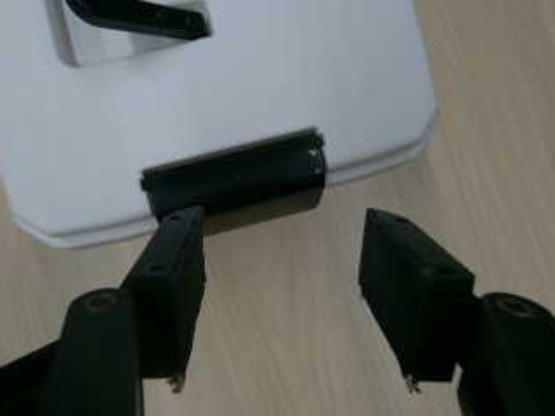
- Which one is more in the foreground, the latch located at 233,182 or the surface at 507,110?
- the latch located at 233,182
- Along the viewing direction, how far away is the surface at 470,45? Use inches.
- 12.5 inches
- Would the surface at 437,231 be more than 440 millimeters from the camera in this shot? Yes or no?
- no
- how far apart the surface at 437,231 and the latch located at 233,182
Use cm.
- 22.1 centimeters
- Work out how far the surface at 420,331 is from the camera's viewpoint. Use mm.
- 76 millimeters
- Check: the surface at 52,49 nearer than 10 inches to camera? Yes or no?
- yes
